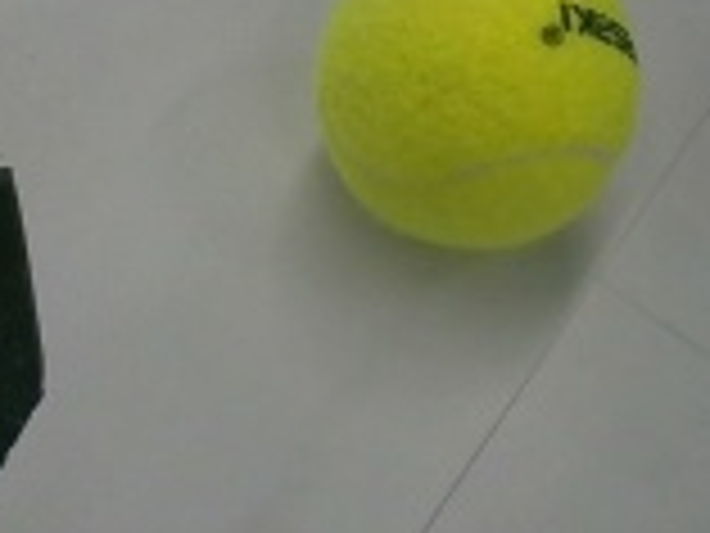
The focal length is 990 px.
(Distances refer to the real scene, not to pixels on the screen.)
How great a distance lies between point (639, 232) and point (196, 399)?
0.11 m

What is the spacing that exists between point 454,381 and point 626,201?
0.230 ft

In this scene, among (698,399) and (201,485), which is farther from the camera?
(698,399)

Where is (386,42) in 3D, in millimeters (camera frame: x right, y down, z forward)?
(6, -41, 182)

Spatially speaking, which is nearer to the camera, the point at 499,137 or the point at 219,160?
the point at 499,137

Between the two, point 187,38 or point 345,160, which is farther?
point 187,38

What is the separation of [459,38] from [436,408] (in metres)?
0.08

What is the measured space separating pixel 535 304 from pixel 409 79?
6.8 cm

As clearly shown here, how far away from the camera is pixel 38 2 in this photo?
0.793 feet

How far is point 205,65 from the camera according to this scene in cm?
24.0

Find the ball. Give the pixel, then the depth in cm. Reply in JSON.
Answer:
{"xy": [477, 83], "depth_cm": 17.6}

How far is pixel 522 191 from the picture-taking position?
18.6 cm

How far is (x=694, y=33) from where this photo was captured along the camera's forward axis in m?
0.28

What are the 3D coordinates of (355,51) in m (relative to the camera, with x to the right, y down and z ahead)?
(0.000, -0.040, 0.187)

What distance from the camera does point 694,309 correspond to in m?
0.23

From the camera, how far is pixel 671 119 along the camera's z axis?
25.9cm

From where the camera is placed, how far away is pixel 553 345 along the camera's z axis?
0.22m

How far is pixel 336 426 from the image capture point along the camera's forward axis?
0.20m
